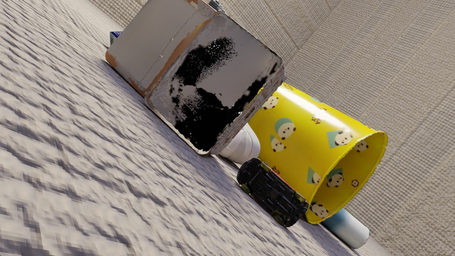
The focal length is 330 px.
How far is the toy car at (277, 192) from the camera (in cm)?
45.4
